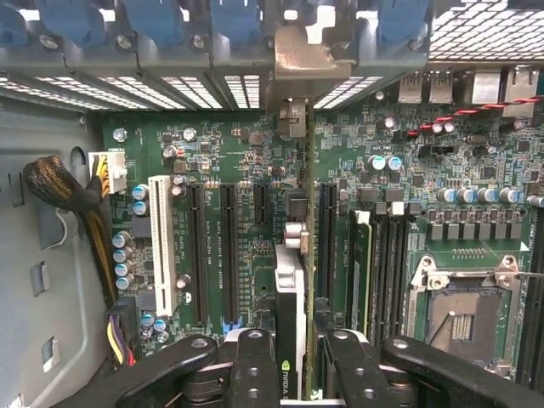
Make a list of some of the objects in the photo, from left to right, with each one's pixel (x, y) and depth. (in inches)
- black power cable: [47, 177]; 5.4 in
- green motherboard: [412, 235]; 8.6 in

